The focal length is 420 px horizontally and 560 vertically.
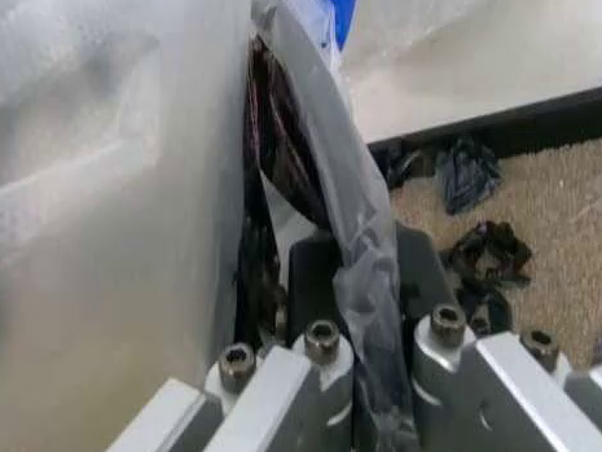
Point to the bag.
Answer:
(365, 284)

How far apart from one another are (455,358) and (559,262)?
37.8 cm

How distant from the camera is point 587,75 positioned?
402 mm

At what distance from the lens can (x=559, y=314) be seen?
1.238 ft

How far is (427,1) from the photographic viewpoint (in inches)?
10.99

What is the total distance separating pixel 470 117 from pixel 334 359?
1.358 ft

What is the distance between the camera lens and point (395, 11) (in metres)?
0.28

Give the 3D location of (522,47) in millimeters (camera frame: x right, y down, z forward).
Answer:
(210, -127, 392)

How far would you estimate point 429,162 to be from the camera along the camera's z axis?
47.5 centimetres

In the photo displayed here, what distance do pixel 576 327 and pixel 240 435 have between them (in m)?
0.40

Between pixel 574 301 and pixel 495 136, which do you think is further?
pixel 495 136

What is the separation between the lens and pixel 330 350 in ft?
0.29

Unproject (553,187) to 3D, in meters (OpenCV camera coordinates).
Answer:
(0.264, -0.030, 0.433)

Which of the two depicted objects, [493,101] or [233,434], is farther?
[493,101]

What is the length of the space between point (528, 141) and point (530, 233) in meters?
0.08

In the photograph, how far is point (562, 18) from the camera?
1.214 feet

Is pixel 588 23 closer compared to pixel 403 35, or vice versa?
pixel 403 35

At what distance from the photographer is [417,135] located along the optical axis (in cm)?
46.5
